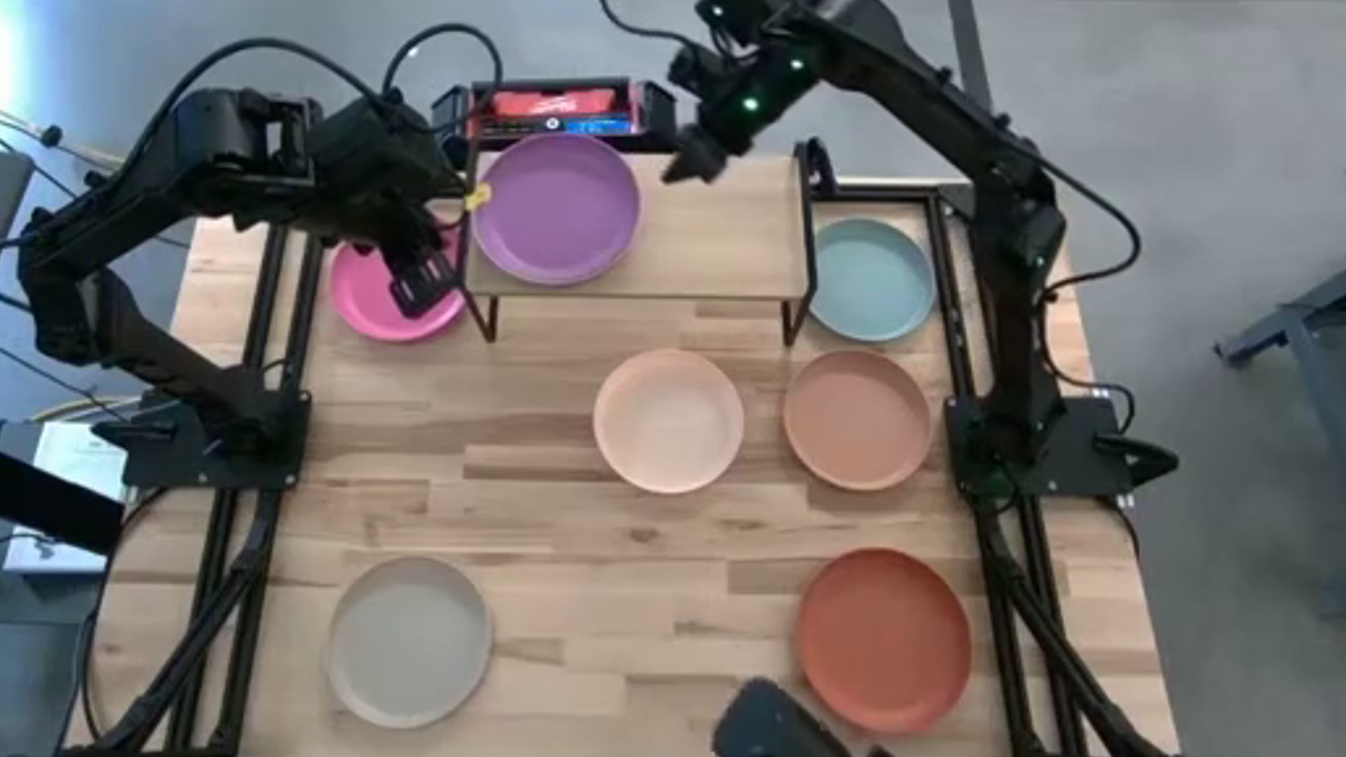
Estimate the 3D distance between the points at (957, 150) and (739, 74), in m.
0.210
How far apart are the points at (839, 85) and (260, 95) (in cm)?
46.7
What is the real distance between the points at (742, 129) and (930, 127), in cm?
18.1
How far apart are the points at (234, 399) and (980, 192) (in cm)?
76.6
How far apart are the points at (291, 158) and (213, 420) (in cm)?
44.1
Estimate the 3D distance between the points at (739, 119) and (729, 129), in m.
0.015
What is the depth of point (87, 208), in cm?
59.1
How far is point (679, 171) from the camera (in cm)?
86.8
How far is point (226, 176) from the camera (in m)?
0.535
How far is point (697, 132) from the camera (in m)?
0.771
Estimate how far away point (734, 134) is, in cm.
81.8
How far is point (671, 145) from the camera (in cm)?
77.5
